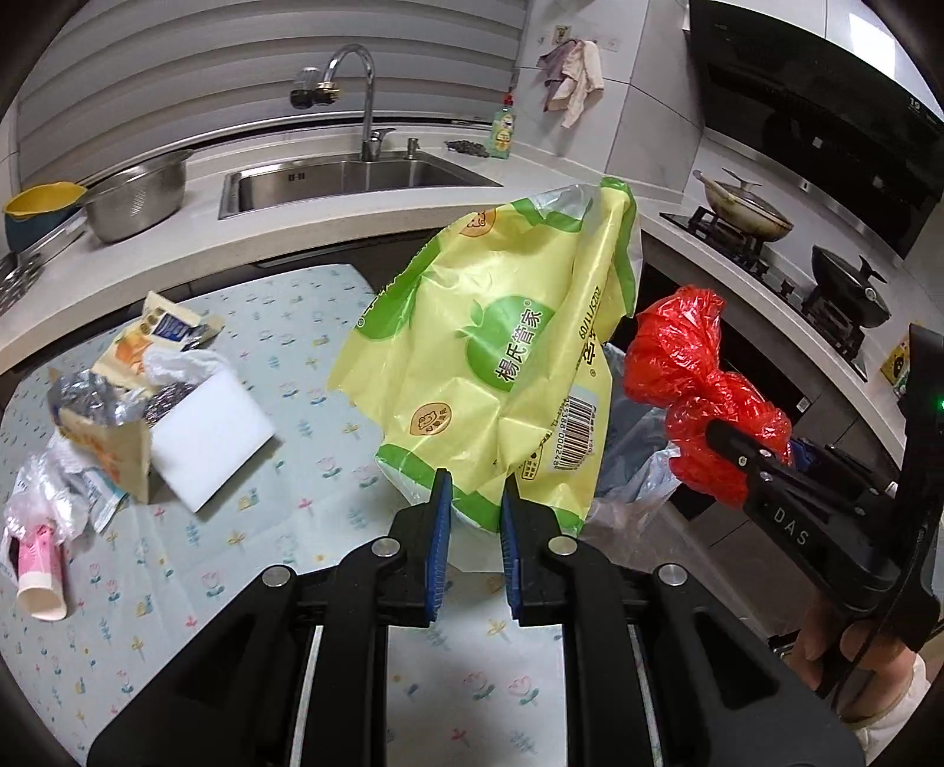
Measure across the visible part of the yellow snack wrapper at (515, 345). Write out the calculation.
Physical size ≈ 10.6 cm
Edge pixels: (364, 313), (607, 366)
Size in the image = √((607 - 364)² + (366 - 313)²) = 249 px
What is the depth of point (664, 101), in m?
0.765
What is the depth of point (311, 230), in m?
0.453
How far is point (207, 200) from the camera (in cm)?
50.6
